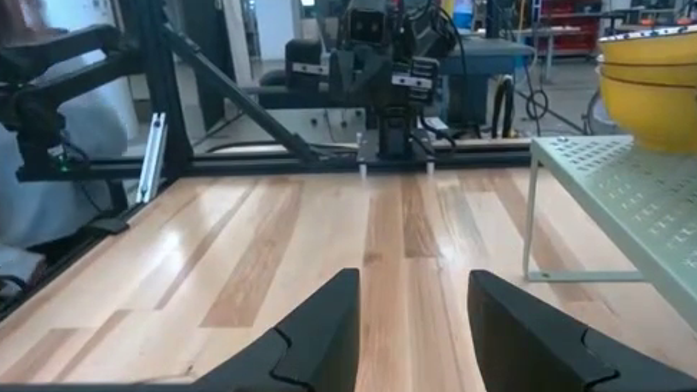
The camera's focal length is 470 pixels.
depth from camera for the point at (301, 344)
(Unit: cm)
I'd estimate 6.9 cm.
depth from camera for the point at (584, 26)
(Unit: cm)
I'd estimate 417.3 cm.
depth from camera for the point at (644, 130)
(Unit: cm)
I'd estimate 31.6 cm.
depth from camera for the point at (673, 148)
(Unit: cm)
I'd estimate 31.5 cm.
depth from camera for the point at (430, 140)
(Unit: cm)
I'd estimate 82.4 cm.
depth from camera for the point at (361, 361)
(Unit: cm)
I'd estimate 34.1 cm.
